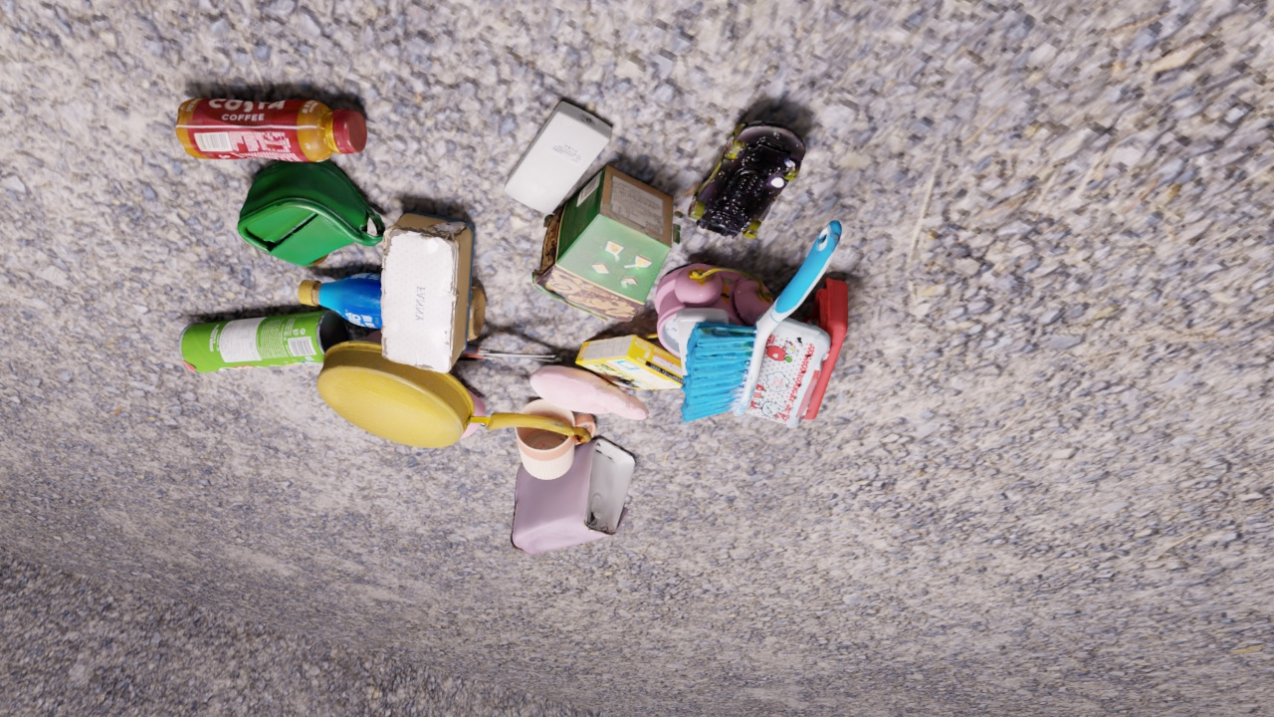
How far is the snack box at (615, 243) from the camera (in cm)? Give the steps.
Edges: (639, 179), (571, 305)
Physical size parallel to the image plane ~ 14.0 cm
Apparent size = sqrt((639 - 571)**2 + (305 - 179)**2) = 143 px
Focal length ~ 910 px
Depth = focal length * physical size / apparent size = 910 * 14.0 / 143 = 89.1 cm
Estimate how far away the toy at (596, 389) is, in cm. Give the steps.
Edges: (530, 384), (645, 406)
Physical size parallel to the image plane ~ 15.1 cm
Apparent size = sqrt((645 - 530)**2 + (406 - 384)**2) = 117 px
Depth = focal length * physical size / apparent size = 910 * 15.1 / 117 = 117.4 cm
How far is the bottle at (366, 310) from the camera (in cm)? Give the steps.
Edges: (298, 297), (485, 310)
Physical size parallel to the image plane ~ 22.3 cm
Apparent size = sqrt((485 - 298)**2 + (310 - 297)**2) = 187 px
Depth = focal length * physical size / apparent size = 910 * 22.3 / 187 = 108.5 cm
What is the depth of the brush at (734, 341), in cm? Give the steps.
Edges: (828, 222), (719, 414)
Physical size parallel to the image plane ~ 21.7 cm
Apparent size = sqrt((828 - 719)**2 + (414 - 222)**2) = 221 px
Depth = focal length * physical size / apparent size = 910 * 21.7 / 221 = 89.4 cm
